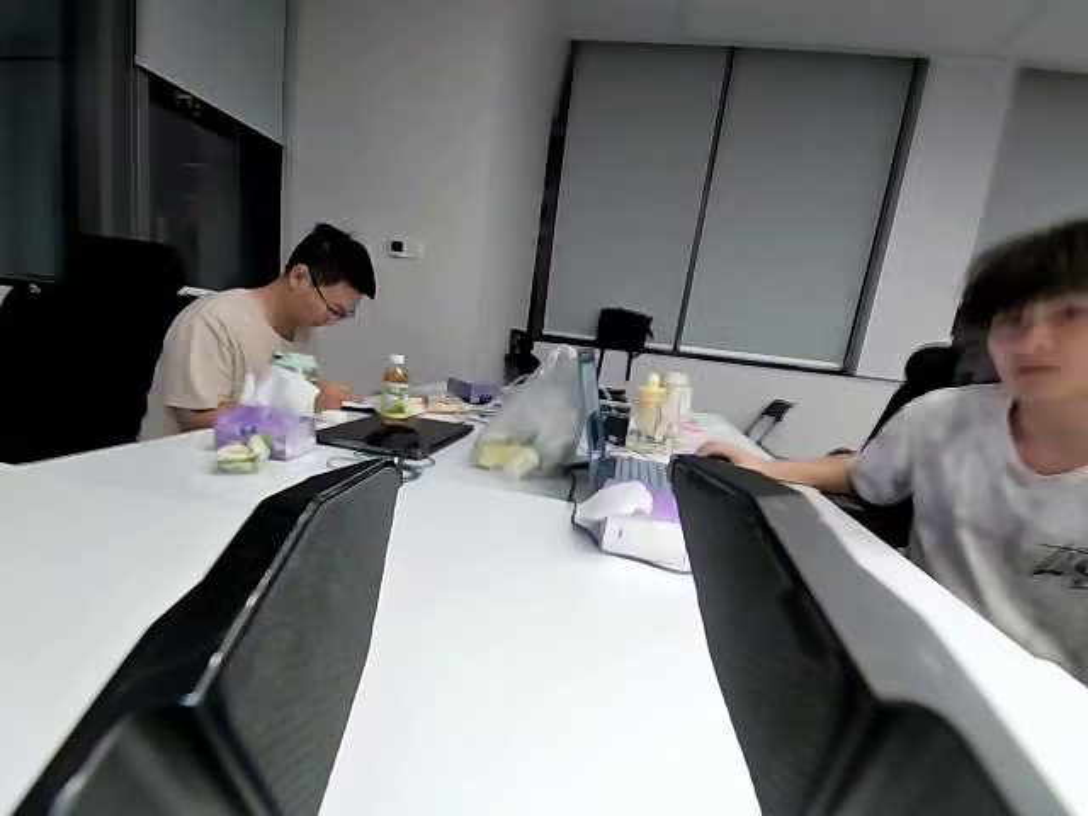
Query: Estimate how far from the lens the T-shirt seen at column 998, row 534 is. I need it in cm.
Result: 74.9 centimetres, roughly.
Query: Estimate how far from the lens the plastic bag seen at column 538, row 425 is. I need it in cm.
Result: 89.9 centimetres, roughly.
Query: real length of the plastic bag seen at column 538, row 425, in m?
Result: 0.216 metres end to end.
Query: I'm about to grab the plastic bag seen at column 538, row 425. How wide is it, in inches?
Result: About 5.9 inches across.
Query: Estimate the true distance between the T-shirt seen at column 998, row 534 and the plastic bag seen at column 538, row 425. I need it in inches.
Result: Estimated: 27.9 inches.
